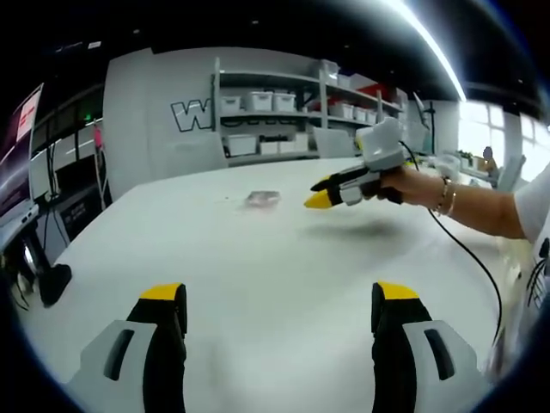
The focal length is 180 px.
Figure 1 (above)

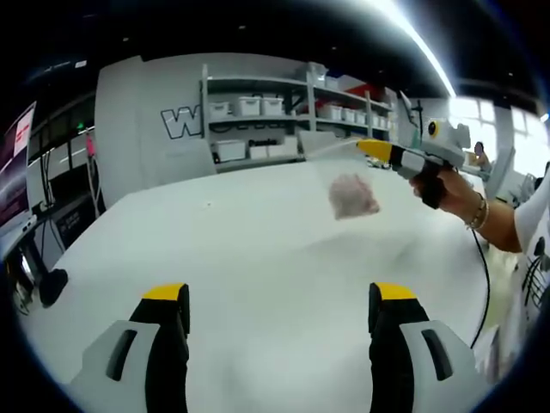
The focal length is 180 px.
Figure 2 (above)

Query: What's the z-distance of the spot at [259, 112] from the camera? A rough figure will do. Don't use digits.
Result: Two hundred fifty-eight centimetres.
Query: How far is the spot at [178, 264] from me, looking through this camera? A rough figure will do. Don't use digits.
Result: Twenty-five centimetres.
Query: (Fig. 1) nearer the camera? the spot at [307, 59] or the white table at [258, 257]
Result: The white table at [258, 257].
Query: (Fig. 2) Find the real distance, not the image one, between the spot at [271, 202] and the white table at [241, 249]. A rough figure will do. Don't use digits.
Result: Twenty-four centimetres.
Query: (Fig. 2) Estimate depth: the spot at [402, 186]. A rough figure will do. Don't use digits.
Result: Sixty-four centimetres.
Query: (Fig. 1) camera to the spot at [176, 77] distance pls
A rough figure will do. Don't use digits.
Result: Two hundred twenty-four centimetres.
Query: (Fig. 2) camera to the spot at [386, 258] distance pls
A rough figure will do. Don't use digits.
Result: Twenty-four centimetres.
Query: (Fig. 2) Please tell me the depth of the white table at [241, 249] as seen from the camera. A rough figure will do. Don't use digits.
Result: Twenty-nine centimetres.
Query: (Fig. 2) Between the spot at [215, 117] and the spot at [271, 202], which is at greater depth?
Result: The spot at [215, 117].
